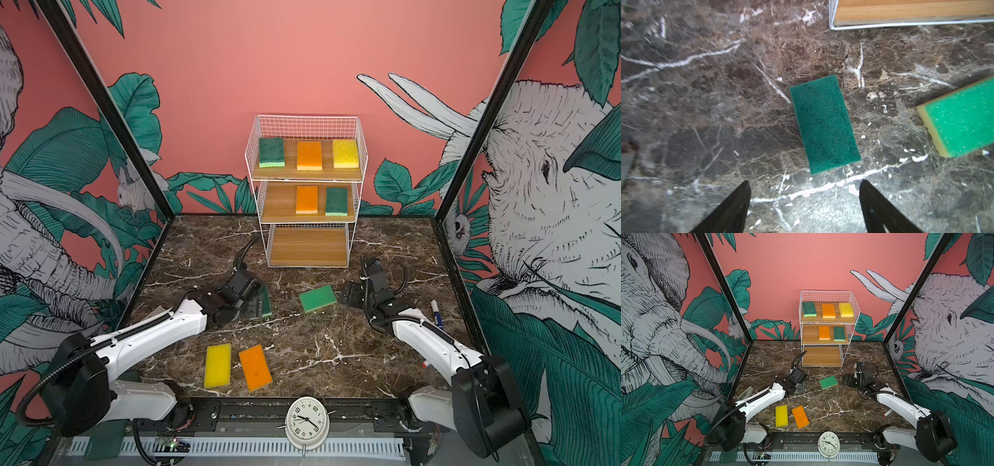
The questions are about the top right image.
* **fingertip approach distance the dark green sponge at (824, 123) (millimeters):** 92
